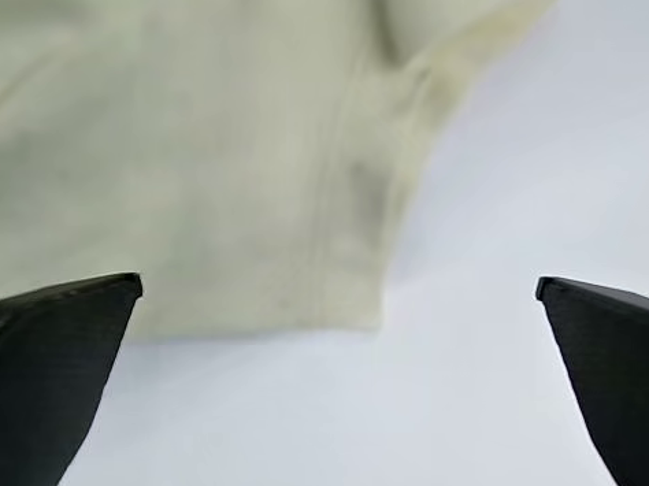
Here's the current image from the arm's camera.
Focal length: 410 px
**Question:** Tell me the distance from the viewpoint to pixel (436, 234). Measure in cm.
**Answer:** 15.1

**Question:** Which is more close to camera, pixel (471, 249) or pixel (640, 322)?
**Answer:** pixel (640, 322)

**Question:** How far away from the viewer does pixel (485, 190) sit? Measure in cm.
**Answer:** 14.5

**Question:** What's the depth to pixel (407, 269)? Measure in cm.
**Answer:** 15.4

